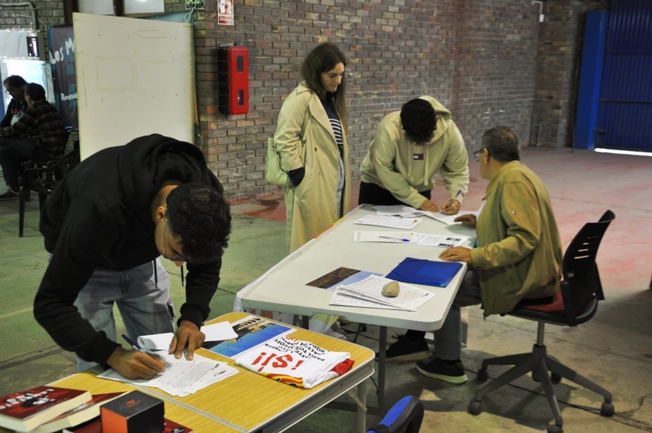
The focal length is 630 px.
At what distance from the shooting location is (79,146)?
605 cm

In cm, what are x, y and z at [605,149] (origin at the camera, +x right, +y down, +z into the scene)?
(558, -133, 1259)

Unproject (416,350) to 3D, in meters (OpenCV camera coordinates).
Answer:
(0.50, 0.74, 3.49)

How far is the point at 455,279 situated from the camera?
8.96 feet

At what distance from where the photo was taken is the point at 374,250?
3186mm

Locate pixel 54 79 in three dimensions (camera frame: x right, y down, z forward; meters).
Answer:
(-3.34, -1.68, 7.76)

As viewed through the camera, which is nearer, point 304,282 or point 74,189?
point 74,189

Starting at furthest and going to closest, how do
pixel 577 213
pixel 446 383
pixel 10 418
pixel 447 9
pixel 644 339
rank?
1. pixel 447 9
2. pixel 577 213
3. pixel 644 339
4. pixel 446 383
5. pixel 10 418

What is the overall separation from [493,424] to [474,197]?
5307 mm

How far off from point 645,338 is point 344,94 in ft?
7.87

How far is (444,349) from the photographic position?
3268 mm

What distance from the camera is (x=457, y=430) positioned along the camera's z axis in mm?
2840

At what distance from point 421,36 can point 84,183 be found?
28.2 ft

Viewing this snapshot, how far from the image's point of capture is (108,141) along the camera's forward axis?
20.4ft

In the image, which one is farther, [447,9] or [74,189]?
[447,9]

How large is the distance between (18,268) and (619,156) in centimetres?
1057

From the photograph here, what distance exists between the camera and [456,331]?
3236 millimetres

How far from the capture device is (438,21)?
9.94 m

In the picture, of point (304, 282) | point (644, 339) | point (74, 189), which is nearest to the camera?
point (74, 189)

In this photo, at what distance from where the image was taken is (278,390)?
1.82 metres

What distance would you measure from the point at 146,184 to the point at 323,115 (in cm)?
212

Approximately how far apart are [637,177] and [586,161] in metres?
1.60

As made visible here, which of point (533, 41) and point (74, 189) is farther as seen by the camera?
point (533, 41)
